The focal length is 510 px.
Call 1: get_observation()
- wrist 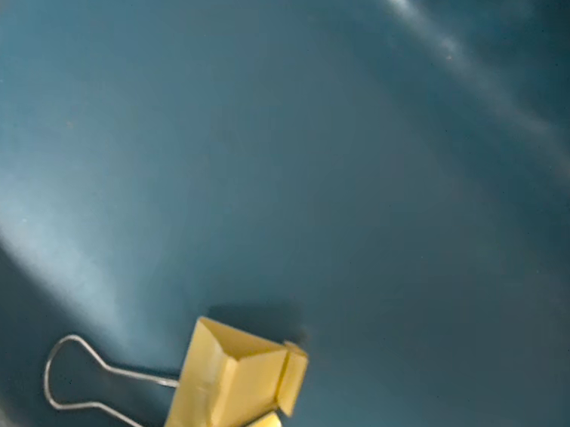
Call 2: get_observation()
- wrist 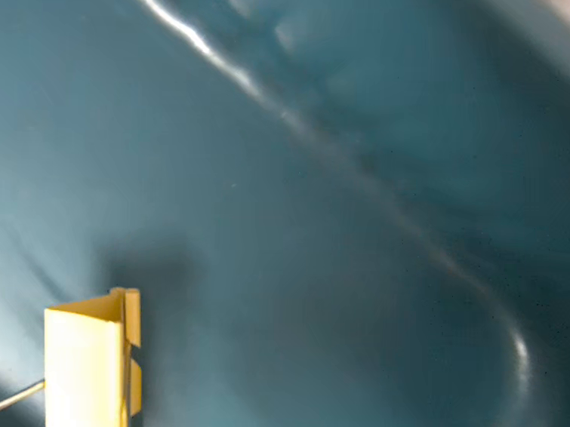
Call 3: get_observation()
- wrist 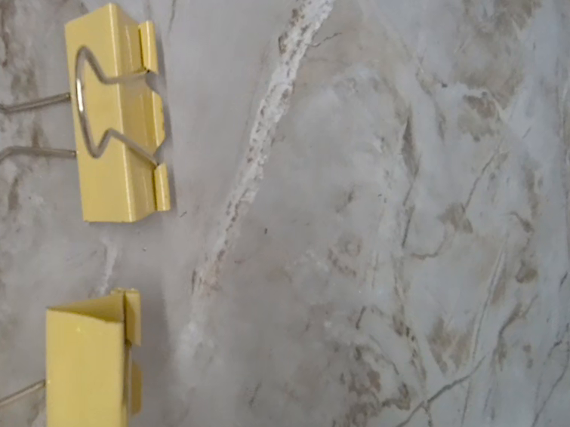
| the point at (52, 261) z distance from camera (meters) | 0.129 |
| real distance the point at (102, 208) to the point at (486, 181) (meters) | 0.192 |
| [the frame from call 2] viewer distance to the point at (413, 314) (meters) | 0.147 |
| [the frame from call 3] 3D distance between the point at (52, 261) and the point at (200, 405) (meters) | 0.068 |
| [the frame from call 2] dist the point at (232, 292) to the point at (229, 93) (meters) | 0.047 |
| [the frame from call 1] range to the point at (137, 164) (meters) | 0.114 |
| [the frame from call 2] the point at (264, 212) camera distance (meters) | 0.134 |
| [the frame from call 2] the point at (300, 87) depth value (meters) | 0.126 |
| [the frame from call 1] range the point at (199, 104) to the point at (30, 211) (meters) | 0.046 |
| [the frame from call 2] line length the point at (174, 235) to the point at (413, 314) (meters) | 0.064 |
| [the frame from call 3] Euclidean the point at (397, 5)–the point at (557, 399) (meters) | 0.211 |
